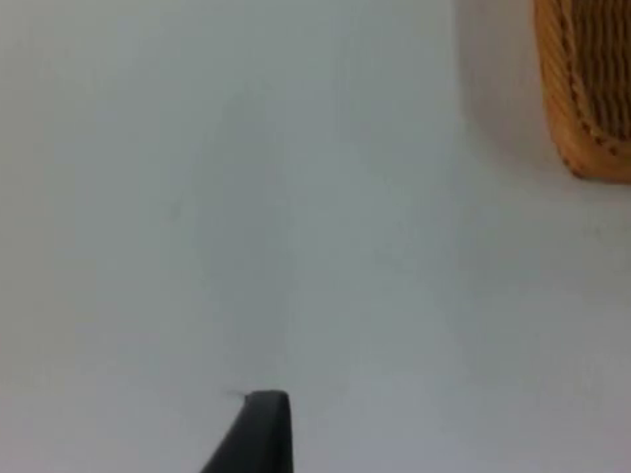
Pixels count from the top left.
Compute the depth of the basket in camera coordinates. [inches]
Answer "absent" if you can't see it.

17 inches.

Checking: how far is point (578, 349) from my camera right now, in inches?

Close to 15 inches.

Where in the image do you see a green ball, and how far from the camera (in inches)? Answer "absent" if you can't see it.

absent

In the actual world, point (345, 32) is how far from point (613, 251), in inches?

Roughly 7 inches in a straight line.

